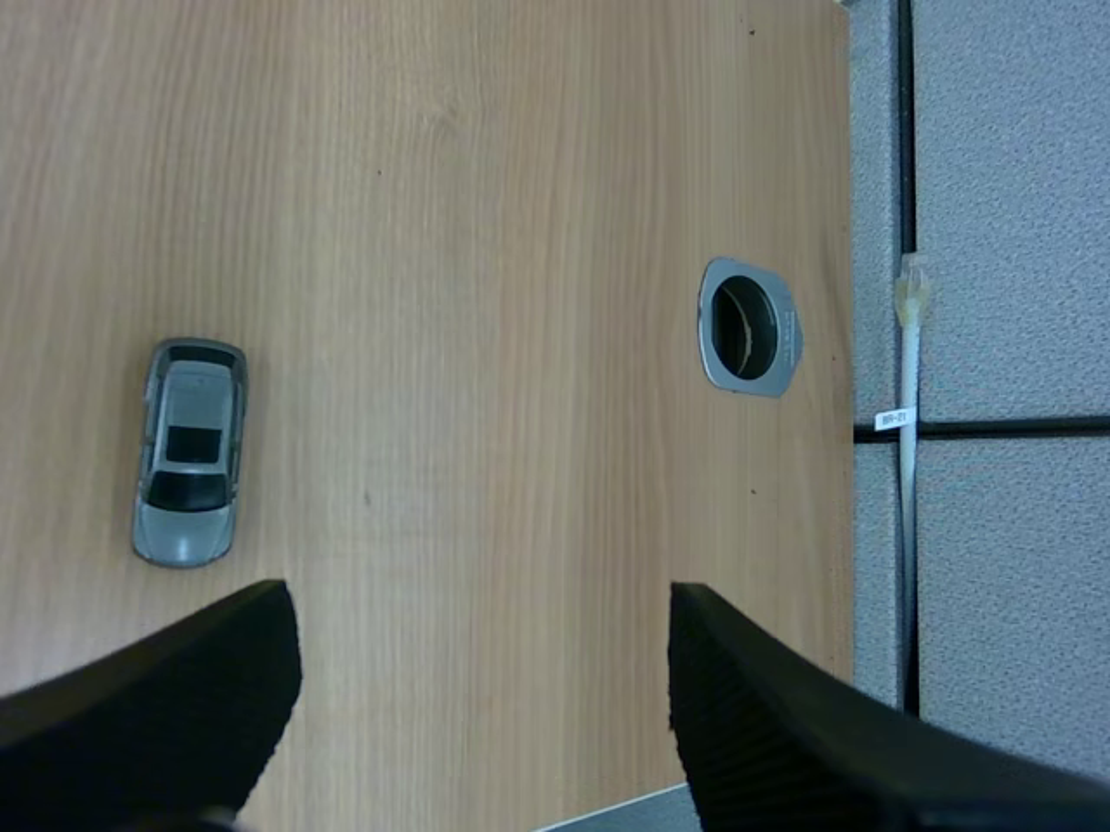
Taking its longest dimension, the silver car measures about 66 mm.
